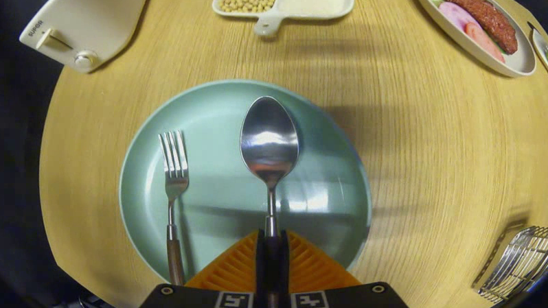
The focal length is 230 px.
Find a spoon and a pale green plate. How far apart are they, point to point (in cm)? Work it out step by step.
Spoon: pixel (269, 136), depth ≈ 16.4 cm
Pale green plate: pixel (324, 196), depth ≈ 16.4 cm
Gap across the image ≈ 6.7 cm
Depth gap = 16.4 − 16.4 = 0.0 cm
Distance = √(gap across the image² + depth gap²) = √(6.7² + 0.0²) = 6.7 cm
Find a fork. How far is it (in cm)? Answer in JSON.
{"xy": [172, 138], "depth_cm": 18.9}
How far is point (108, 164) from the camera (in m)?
0.22
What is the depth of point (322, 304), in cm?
5.8
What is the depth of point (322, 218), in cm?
16.1
